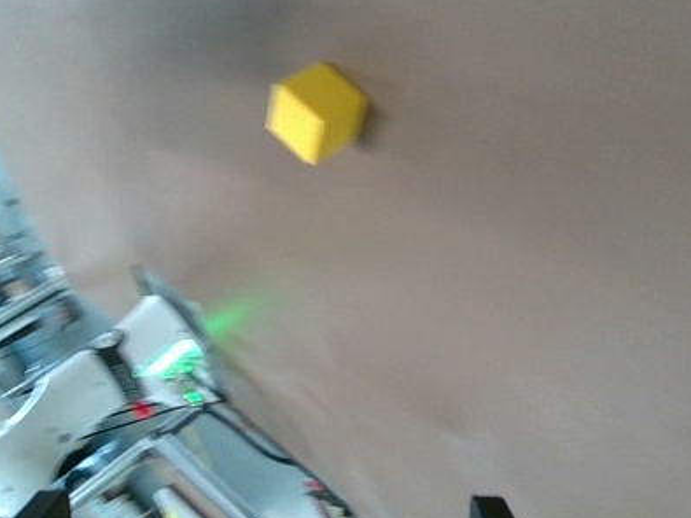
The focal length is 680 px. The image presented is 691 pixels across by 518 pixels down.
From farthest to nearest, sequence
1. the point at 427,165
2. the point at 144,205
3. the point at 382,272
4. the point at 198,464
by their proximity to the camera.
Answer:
1. the point at 198,464
2. the point at 144,205
3. the point at 382,272
4. the point at 427,165

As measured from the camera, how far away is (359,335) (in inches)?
27.98

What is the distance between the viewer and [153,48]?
0.713 metres

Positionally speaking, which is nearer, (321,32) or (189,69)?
(321,32)

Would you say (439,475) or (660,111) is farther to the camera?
(439,475)

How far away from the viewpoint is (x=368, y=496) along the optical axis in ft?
3.009

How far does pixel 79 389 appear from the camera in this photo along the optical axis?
1.022 m

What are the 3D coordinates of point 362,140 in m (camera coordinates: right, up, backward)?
(0.013, 0.094, -0.543)

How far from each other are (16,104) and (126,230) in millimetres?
335

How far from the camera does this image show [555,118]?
1.329ft

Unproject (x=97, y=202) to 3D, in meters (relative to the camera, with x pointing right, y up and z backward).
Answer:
(-0.418, 0.095, -1.124)

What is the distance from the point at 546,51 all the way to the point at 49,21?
73.3cm

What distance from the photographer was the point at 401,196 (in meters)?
0.545

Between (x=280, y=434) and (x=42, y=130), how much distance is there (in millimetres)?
655

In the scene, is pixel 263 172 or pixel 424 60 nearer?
pixel 424 60

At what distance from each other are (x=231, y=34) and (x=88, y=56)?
338 mm

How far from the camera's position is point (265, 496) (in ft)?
4.223

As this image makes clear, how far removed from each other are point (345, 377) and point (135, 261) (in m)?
0.525

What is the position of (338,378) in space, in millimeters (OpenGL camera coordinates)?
(-9, -141, -799)

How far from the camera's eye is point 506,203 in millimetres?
467

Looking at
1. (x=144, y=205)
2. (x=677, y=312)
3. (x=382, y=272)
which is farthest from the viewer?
(x=144, y=205)

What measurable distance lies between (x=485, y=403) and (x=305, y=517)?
0.682 meters

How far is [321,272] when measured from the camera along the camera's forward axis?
27.51 inches
